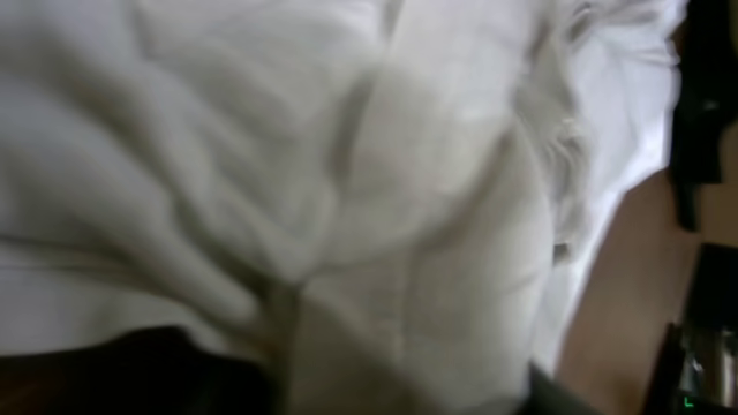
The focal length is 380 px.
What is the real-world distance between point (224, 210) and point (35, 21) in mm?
48

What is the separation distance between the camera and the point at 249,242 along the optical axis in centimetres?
9.1

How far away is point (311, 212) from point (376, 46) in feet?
0.19

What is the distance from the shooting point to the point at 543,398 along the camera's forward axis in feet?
0.20

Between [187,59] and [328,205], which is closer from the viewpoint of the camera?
[187,59]

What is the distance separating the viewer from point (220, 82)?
88 mm

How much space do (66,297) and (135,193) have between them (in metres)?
0.02

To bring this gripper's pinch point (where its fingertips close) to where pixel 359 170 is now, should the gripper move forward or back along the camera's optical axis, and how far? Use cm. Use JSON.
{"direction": "forward", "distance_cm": 1.8}

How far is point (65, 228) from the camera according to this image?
2.74 inches

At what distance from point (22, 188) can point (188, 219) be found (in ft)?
0.09

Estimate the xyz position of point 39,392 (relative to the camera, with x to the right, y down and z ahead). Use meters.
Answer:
(-0.060, 0.034, 0.068)

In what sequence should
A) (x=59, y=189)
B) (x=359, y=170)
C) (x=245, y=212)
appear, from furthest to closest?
1. (x=359, y=170)
2. (x=245, y=212)
3. (x=59, y=189)

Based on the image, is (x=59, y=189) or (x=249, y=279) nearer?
(x=59, y=189)

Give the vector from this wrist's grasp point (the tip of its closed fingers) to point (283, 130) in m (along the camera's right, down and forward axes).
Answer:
(-0.022, -0.054, 0.003)

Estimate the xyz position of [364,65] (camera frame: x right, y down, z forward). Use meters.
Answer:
(-0.002, -0.045, 0.116)

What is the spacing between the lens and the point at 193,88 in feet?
0.28

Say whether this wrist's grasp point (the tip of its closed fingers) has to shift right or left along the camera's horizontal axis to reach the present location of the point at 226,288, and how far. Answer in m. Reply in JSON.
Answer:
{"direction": "left", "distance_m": 0.033}

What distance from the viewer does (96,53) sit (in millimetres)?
72

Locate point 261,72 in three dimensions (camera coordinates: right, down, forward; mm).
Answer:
(-27, -35, 94)

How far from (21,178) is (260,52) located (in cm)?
5.6

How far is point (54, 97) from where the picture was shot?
69 mm

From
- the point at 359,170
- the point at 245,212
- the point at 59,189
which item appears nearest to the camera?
the point at 59,189

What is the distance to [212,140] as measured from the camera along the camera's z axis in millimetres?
87

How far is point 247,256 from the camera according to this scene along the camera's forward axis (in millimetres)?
91

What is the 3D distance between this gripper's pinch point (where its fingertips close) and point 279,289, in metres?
0.03
